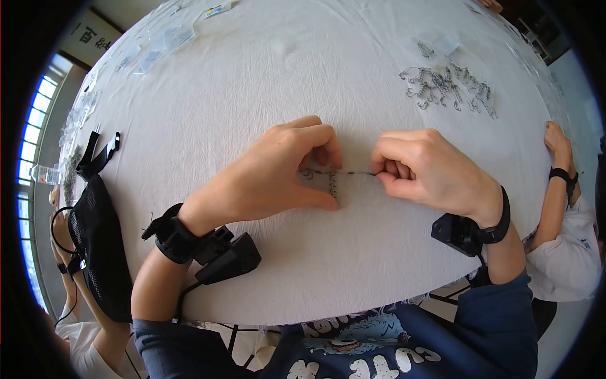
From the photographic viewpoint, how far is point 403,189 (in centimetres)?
16.0

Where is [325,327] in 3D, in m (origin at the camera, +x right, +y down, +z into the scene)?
(0.020, 0.250, 0.314)

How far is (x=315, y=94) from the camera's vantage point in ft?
0.658

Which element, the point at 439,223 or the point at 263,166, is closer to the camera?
the point at 263,166

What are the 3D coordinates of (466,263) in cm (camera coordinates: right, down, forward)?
(19.4, 8.4, 18.2)

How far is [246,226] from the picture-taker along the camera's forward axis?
19.0 cm

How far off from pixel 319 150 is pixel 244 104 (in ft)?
0.358

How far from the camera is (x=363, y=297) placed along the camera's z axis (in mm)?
183

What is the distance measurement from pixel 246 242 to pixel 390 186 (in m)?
0.139

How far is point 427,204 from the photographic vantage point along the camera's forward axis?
0.148 metres

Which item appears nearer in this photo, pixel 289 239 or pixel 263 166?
pixel 263 166

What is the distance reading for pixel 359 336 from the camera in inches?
10.90

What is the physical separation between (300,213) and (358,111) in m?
0.129

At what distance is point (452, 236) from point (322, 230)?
5.27 inches

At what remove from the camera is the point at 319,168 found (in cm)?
19.2

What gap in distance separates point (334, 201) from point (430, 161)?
92 millimetres

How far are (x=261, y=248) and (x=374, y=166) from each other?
0.458 feet

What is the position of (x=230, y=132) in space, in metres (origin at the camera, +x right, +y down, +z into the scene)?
(-0.096, -0.074, 0.198)

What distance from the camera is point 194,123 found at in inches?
7.90

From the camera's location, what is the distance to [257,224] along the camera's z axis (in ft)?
0.624
